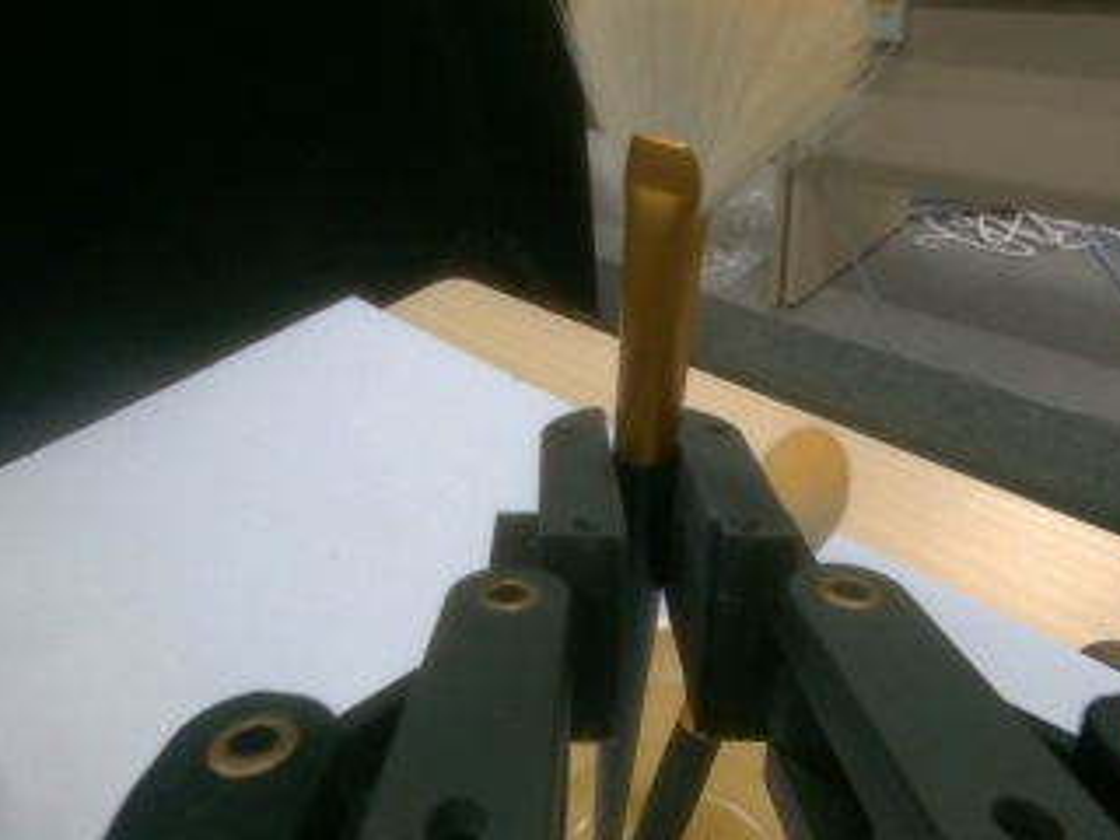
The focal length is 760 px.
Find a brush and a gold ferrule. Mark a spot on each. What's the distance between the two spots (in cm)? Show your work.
Brush: pixel (694, 120), depth ≈ 8.2 cm
Gold ferrule: pixel (663, 180), depth ≈ 8.1 cm
Gap in the image plane ≈ 0.7 cm
Depth gap = 8.2 - 8.1 = 0.1 cm
Distance = √(gap in the image plane² + depth gap²) = √(0.7² + 0.1²) = 0.7 cm
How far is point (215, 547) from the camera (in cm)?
39.2
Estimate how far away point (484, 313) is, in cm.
60.3
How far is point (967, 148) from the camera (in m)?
1.397
